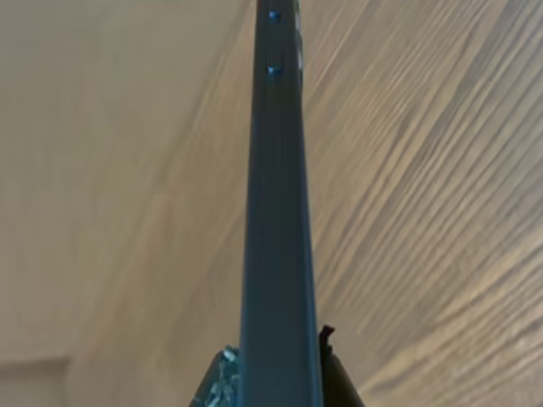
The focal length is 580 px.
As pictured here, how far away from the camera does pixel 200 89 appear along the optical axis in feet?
2.134

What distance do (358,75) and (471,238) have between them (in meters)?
0.160

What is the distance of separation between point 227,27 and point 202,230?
0.724 feet

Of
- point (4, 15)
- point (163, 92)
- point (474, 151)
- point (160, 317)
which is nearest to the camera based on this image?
point (474, 151)

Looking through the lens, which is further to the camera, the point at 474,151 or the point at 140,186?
the point at 140,186

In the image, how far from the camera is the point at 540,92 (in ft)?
1.023

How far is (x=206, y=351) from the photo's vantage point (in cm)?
61.7

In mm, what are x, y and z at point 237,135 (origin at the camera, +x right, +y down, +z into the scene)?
(-33, -69, 581)

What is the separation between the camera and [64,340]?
958 millimetres

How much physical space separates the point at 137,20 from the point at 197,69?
3.62 inches

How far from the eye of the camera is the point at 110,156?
2.247 feet

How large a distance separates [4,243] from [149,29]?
1.154 ft

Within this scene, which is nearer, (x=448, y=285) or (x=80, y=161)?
(x=448, y=285)

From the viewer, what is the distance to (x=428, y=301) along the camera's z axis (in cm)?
37.3

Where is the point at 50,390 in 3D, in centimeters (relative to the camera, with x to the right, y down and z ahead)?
(-38.7, 32.6, 104.0)

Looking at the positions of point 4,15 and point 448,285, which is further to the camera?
point 4,15

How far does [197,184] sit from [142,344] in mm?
242

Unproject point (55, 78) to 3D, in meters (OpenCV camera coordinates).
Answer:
(-0.217, -0.126, 0.580)

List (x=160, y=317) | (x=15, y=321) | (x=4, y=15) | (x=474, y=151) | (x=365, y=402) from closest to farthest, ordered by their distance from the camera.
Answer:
(x=474, y=151) < (x=365, y=402) < (x=4, y=15) < (x=160, y=317) < (x=15, y=321)

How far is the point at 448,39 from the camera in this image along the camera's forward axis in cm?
36.6

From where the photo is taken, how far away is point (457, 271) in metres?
0.356

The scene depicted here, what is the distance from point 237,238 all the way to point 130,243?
28.8cm

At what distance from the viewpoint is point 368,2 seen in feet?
1.411
